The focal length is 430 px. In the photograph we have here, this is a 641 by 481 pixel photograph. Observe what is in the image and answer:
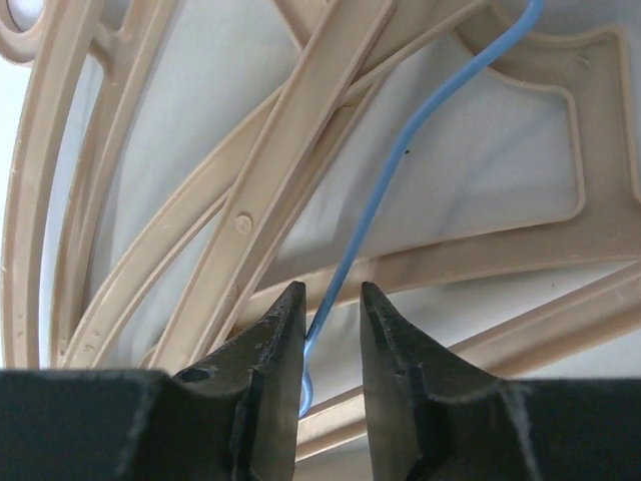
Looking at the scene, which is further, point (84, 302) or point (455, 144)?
point (84, 302)

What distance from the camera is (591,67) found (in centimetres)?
12.1

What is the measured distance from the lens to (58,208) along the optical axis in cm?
23.3

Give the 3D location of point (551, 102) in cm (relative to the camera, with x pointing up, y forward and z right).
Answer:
(4.2, 12.7, 7.0)

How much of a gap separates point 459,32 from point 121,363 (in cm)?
21.6

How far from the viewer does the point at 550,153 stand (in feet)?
0.423

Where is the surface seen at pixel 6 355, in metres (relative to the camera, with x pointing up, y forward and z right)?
(-0.054, 0.208, -0.148)

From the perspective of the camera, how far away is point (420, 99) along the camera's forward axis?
0.144 m

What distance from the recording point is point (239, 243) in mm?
152

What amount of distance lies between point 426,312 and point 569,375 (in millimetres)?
50

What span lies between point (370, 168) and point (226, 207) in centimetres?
5.2

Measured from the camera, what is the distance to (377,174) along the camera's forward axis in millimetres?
154

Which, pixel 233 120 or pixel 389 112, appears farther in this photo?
pixel 233 120

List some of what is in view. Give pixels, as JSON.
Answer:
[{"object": "thin light-blue wire hanger", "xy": [384, 179]}]

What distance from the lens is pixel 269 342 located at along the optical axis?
0.302 ft

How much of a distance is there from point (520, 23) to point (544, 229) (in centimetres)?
6.2

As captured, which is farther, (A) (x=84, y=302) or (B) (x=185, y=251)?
(A) (x=84, y=302)

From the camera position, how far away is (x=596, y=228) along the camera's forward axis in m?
0.124
